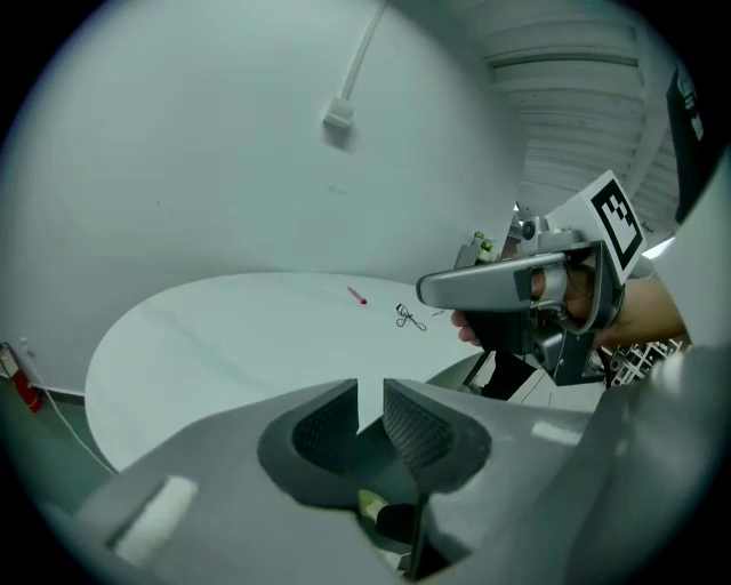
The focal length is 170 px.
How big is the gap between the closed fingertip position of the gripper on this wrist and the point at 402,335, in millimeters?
297

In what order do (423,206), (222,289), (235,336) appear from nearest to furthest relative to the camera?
(235,336) < (222,289) < (423,206)

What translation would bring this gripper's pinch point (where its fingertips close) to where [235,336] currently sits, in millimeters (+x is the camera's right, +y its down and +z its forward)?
(-241, 21, 142)

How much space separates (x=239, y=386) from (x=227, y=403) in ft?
0.094

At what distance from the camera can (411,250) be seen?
884 mm

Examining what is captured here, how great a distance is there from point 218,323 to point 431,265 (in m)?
1.032

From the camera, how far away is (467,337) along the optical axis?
143mm

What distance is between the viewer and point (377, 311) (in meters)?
0.478

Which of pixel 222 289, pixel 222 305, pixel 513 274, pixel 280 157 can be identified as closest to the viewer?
pixel 513 274

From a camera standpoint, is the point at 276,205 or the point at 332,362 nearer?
the point at 332,362

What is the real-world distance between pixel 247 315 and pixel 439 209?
0.988 m

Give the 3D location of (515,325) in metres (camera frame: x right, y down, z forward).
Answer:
(0.127, 0.027, 0.123)

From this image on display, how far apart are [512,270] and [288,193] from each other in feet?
2.021

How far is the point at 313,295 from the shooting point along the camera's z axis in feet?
1.548

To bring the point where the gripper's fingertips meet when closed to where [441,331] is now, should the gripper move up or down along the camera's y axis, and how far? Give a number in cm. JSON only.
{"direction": "down", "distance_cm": 5.4}

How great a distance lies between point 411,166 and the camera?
66.6cm

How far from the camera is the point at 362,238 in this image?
27.73 inches

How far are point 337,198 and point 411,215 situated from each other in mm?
384

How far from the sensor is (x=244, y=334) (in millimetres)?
264

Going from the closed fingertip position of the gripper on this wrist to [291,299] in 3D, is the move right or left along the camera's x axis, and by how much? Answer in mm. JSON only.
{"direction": "left", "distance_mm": 206}

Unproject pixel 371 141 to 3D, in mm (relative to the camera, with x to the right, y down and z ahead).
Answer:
(8, -584, 534)

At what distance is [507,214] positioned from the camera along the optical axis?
138.8 cm

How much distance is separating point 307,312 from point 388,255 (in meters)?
0.539

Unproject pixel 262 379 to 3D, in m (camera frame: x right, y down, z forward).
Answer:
(-0.147, 0.118, 0.199)

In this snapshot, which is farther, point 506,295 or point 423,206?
point 423,206

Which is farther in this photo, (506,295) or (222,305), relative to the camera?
(222,305)

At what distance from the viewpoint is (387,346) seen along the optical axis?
344mm
